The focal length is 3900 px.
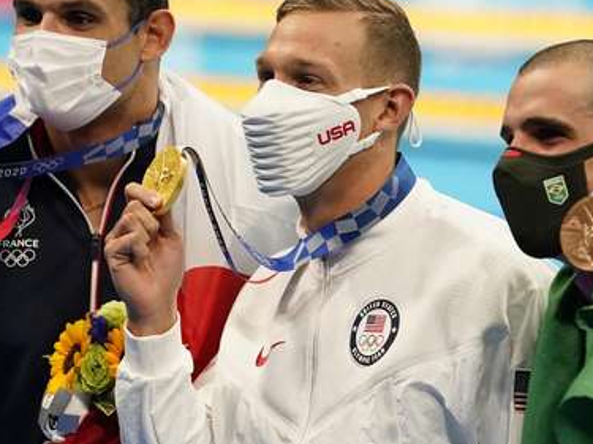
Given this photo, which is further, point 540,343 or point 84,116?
point 84,116

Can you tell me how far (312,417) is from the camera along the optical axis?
5.01 meters

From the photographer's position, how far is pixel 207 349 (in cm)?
548

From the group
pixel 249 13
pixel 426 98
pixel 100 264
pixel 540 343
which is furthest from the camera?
pixel 249 13

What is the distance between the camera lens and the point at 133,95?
229 inches

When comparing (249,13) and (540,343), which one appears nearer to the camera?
(540,343)

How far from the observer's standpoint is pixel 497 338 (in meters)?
4.85

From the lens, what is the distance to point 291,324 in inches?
203

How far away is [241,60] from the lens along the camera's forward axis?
1005 inches

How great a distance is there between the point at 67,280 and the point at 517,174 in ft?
3.72

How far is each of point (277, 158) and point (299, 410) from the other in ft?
1.08

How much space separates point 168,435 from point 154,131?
2.94 feet

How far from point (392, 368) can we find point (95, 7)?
1.08 m

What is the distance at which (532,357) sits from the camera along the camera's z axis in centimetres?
479

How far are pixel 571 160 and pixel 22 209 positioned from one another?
1.28 meters

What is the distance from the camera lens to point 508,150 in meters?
4.78

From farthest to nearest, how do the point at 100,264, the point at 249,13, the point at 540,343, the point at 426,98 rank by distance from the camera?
the point at 249,13
the point at 426,98
the point at 100,264
the point at 540,343

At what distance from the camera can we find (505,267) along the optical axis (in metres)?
4.95

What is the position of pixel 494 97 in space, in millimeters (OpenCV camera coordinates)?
(1102, -697, 21759)

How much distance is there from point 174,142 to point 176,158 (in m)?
0.70

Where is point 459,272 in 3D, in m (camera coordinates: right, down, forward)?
(0.21, 0.06, 4.96)

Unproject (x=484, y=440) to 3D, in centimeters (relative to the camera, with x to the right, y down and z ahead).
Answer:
(23, 27, 483)

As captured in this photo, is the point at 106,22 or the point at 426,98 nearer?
the point at 106,22
